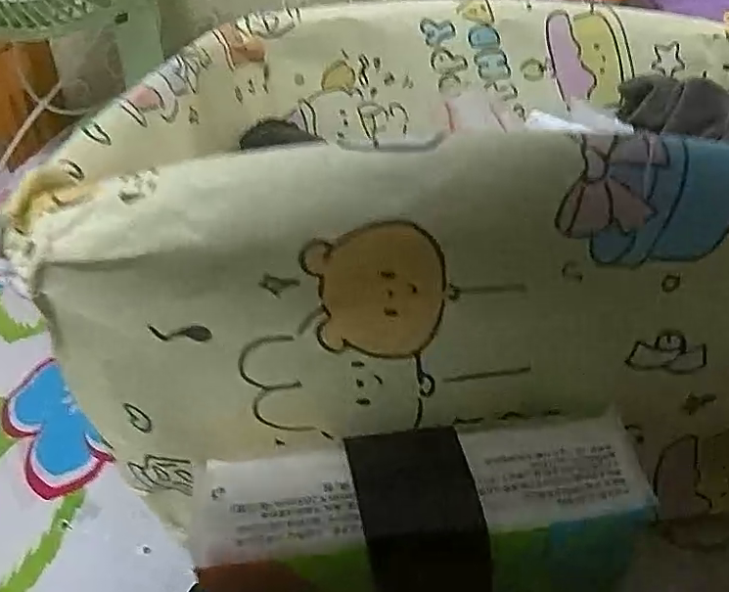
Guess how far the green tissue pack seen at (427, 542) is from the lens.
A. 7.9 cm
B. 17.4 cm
A
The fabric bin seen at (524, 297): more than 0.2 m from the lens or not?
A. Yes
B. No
B
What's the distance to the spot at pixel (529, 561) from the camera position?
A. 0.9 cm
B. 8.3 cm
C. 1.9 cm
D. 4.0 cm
B
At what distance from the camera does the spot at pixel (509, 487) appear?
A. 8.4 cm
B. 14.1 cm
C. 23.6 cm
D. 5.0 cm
A
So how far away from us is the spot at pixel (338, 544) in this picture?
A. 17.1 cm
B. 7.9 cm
B
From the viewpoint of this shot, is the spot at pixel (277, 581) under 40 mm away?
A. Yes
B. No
B
